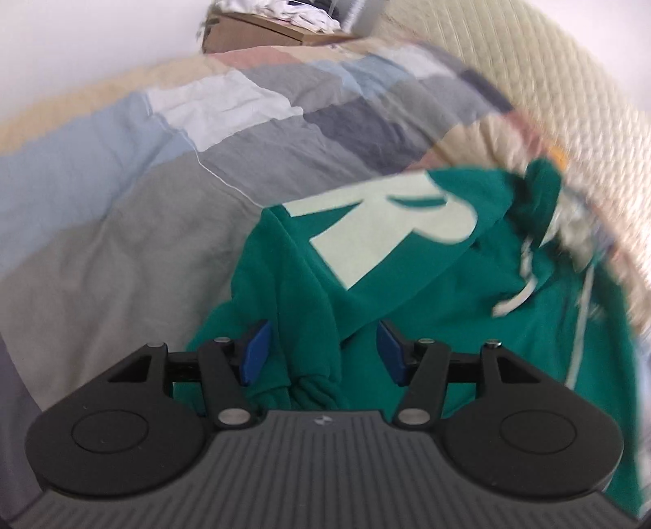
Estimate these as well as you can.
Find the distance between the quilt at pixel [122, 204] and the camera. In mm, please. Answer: About 227mm
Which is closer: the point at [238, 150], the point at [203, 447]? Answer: The point at [203, 447]
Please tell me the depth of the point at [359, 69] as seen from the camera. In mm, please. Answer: About 635mm
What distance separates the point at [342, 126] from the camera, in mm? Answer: About 439mm
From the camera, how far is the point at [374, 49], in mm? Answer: About 699mm
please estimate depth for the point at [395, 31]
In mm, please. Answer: About 852mm
